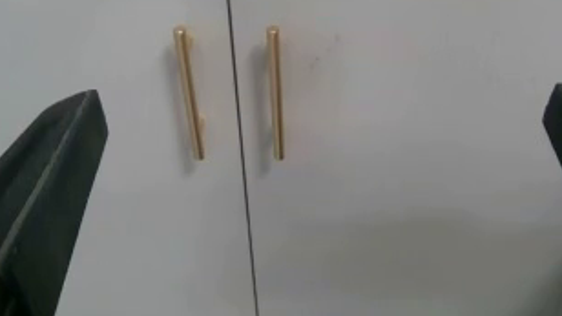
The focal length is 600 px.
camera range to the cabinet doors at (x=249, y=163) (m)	0.637
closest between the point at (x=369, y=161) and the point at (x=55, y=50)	point at (x=55, y=50)
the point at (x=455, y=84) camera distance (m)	0.570
